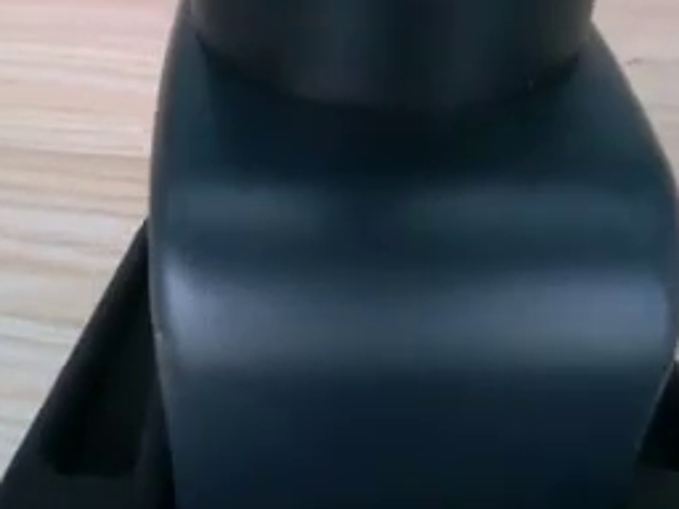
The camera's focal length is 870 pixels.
Question: Work out how far point (364, 499) is from point (606, 377). In cm, please.
Answer: 2.1 cm

Question: What's the camera depth reading for point (590, 160), in cm?
Answer: 6.2 cm

Question: How far away from the viewer does point (606, 377) sit, in cm?
Answer: 6.2 cm

Question: depth of point (242, 78)
In cm, please.
Answer: 6.6 cm

